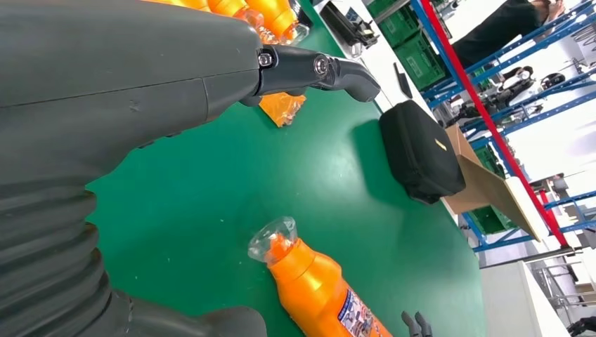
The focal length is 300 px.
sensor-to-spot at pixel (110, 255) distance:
22.4 centimetres
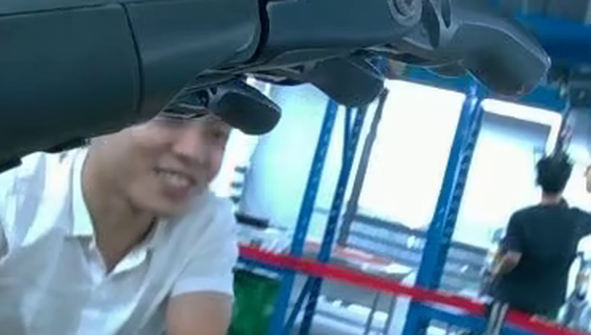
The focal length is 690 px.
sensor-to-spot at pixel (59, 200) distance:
78.7 centimetres
